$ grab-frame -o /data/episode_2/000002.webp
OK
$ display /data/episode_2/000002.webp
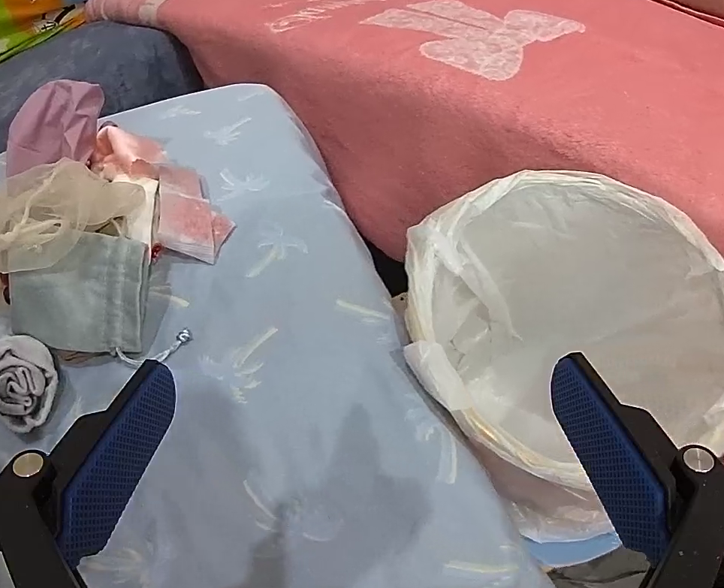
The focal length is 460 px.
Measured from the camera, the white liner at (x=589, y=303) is 16 in away.
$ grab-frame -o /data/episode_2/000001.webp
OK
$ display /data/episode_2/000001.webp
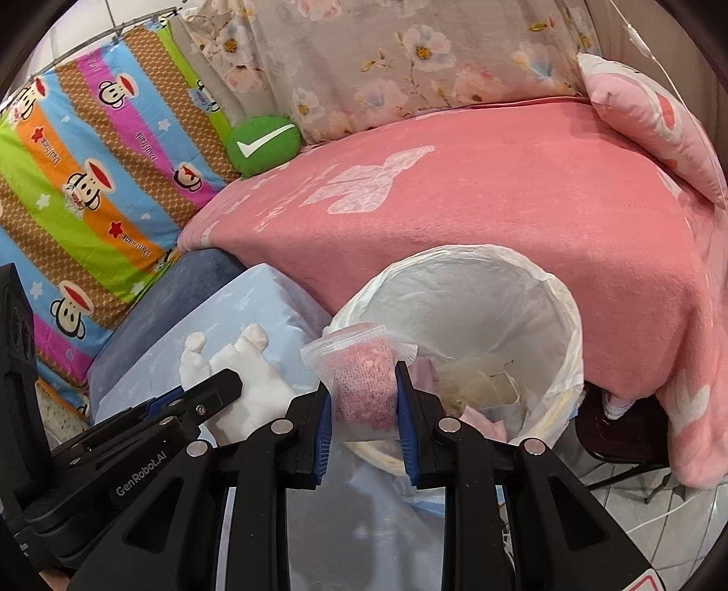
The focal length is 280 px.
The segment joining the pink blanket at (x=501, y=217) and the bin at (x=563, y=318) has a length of 6 in.
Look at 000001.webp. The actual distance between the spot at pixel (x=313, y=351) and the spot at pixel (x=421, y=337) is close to 12 in.
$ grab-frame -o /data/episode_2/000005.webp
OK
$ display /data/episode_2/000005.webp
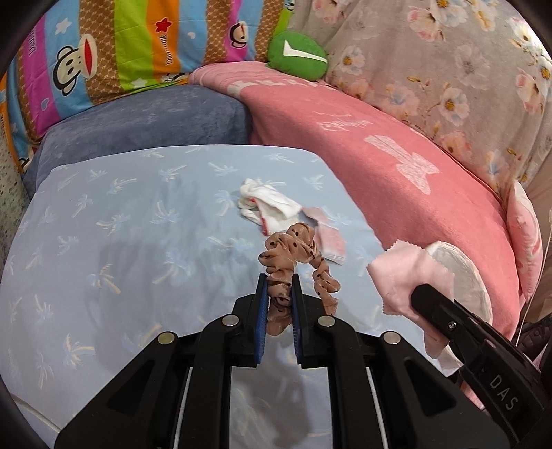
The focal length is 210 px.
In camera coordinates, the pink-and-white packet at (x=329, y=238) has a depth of 10 in.
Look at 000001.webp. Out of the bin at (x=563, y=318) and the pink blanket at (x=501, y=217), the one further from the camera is the pink blanket.
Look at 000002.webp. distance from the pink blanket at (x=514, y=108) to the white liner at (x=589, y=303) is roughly 8 in
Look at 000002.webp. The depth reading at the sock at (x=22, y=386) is 8 in.
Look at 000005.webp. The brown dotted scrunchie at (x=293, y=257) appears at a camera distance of 5 in.
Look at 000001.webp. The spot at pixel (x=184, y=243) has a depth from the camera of 38 in.
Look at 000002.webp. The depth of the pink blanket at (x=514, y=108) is 15 in.
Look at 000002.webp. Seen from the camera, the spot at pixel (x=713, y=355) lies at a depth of 11 in.
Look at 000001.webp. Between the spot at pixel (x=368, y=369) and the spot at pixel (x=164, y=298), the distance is 36 in.
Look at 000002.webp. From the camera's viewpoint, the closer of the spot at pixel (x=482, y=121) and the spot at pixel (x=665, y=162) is the spot at pixel (x=665, y=162).
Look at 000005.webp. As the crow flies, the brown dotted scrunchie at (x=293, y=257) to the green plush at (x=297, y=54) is 48 in.
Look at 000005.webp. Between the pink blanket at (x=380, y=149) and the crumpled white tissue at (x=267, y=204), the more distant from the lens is the pink blanket.
